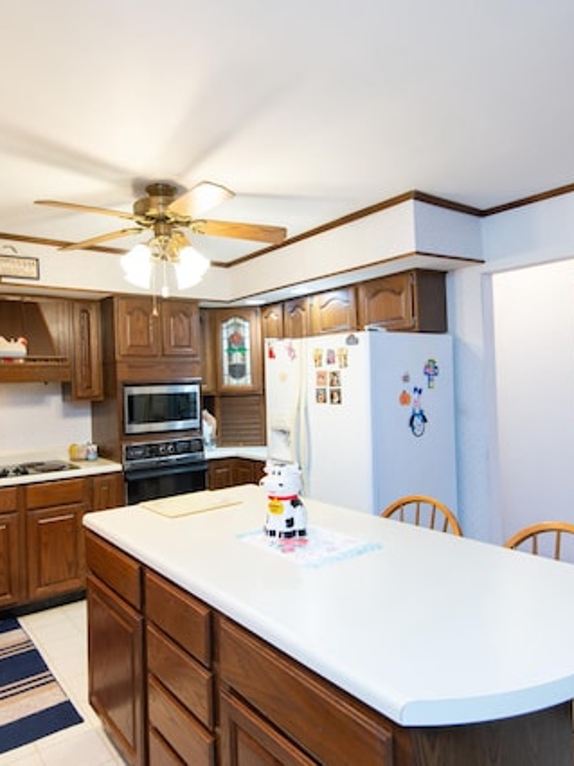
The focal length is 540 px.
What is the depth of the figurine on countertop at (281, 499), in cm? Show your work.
Endpoints: (280, 461), (287, 538)
Physical size ~ 25.8 cm
Size in the image = sqrt((287 - 280)**2 + (538 - 461)**2) = 77 px
Distance = focal length * physical size / size in the image = 540 * 25.8 / 77 = 180.9 cm
